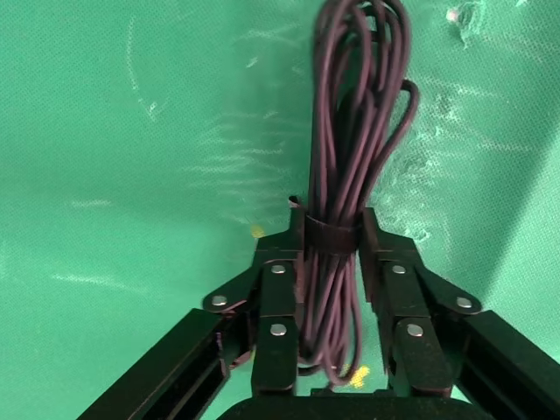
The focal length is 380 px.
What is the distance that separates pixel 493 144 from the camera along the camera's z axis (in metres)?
0.159

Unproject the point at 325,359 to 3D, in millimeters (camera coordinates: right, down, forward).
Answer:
(20, 66, 165)

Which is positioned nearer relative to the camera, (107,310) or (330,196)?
(330,196)

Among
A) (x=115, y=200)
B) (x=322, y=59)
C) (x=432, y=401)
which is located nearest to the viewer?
(x=432, y=401)

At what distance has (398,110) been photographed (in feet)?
0.519

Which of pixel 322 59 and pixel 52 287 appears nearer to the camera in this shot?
pixel 322 59

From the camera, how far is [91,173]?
18.2cm

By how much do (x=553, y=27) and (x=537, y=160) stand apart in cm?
5.4

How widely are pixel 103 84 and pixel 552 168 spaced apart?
200 millimetres

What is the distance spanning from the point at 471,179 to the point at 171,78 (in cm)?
13.8

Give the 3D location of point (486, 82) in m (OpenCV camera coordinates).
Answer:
(0.087, -0.053, 0.152)

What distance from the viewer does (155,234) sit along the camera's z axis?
0.616 feet

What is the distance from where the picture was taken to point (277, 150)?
17.0 cm

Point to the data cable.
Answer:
(353, 131)

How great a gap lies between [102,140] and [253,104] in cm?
7.0

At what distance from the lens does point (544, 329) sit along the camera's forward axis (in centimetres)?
18.2

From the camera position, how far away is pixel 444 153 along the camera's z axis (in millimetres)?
162

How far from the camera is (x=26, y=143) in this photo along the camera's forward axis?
0.181 meters
